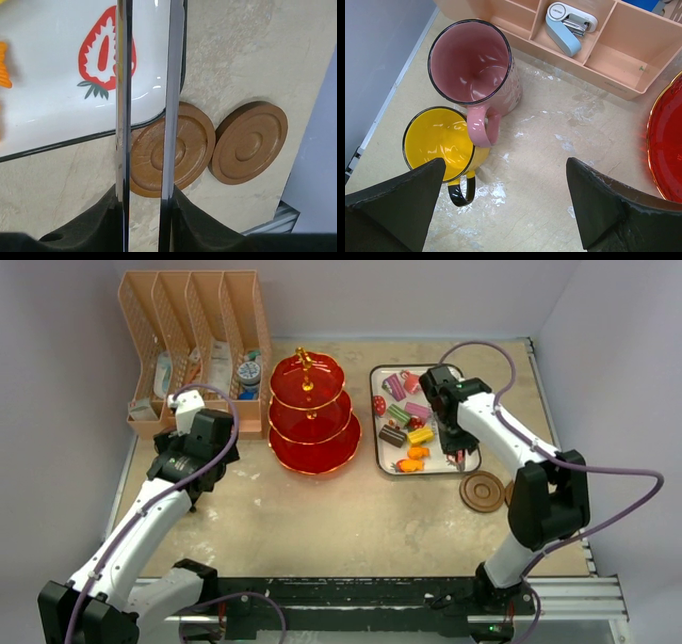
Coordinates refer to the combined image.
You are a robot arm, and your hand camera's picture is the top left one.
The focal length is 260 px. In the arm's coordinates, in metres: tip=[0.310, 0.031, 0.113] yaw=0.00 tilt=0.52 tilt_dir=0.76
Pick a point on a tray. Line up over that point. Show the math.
Tray: pixel (49, 85)
Going straight down, the gripper lands at: (105, 131)
Offset right in the picture ≈ -0.037 m
Offset up in the picture ≈ 0.039 m
Picture right, in the arm's axes = (cos(yaw), sin(yaw)) = (cos(0.00), sin(0.00)) = (1.000, 0.000)
Picture up, in the arm's axes = (-sin(yaw), cos(yaw)) = (0.000, 1.000)
Move = offset right × picture right + offset up × picture up = -0.037 × (1.000, 0.000) + 0.039 × (0.000, 1.000) = (-0.037, 0.039) m
Goal = tip + move = (0.310, 0.031) + (-0.037, 0.039) = (0.273, 0.070) m
Distance to move = √((-0.037)² + 0.039²) = 0.054 m
Already lined up (within 0.02 m)? 0.054 ≥ 0.02, so no
